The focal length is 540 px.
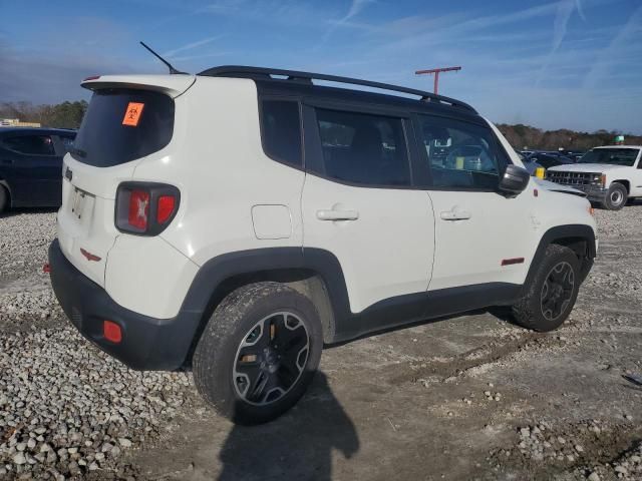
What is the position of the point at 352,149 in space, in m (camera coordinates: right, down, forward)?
(0.20, -0.56, 3.36)

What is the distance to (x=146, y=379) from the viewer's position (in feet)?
11.6

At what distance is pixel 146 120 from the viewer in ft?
9.23

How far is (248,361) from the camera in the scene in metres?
2.94

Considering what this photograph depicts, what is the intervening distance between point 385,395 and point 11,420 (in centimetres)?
219

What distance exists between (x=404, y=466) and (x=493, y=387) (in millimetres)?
1212

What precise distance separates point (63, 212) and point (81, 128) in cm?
55

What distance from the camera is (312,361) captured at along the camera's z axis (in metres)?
3.22

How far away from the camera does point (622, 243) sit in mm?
9711

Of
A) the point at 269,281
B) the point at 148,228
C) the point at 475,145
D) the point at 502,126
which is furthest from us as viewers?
the point at 502,126

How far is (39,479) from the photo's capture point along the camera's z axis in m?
2.50

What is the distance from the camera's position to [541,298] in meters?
4.60

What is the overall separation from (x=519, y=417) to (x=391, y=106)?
6.97 ft

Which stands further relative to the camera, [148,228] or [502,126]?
[502,126]

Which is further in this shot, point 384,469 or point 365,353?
point 365,353

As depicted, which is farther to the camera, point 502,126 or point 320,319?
point 502,126

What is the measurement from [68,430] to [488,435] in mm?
2322

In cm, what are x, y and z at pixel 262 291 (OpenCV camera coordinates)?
(-32, 27, 292)

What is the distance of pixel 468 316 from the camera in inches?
208

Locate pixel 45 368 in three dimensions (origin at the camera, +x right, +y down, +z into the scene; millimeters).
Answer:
(-1829, 850, 3592)

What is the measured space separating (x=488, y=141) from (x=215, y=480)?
10.1 ft

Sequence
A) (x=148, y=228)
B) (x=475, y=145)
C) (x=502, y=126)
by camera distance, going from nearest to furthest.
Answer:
(x=148, y=228) < (x=475, y=145) < (x=502, y=126)

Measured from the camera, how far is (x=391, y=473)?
2717mm
